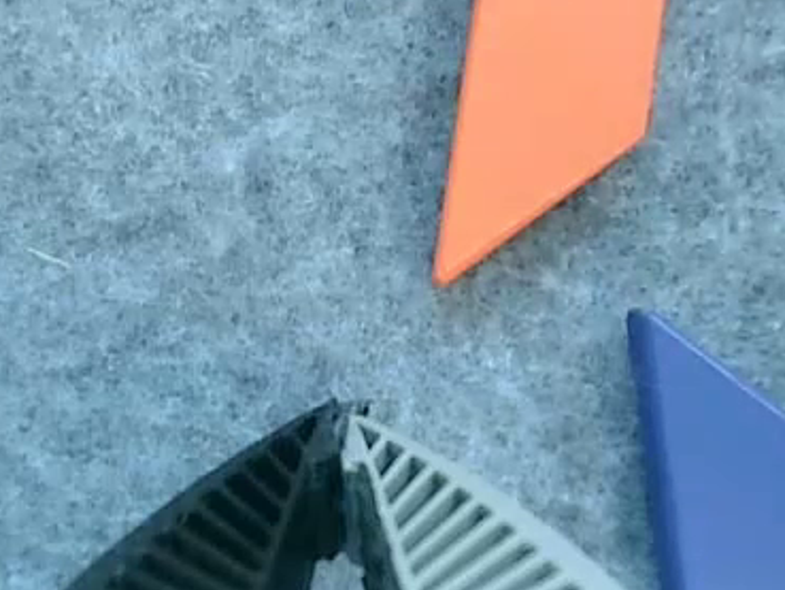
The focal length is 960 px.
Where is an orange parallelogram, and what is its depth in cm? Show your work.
Location: (564, 30)
Edge pixels: (470, 27), (655, 55)
Size in pixels = sqrt((655 - 470)^2 + (55 - 27)^2) = 187 px
Real size ≈ 2.4 cm
Depth = focal length * real size / size in pixels = 960 * 2.4 / 187 = 12.3 cm
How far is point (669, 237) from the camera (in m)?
0.133
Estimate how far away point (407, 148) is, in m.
0.134
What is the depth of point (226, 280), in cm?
13.3
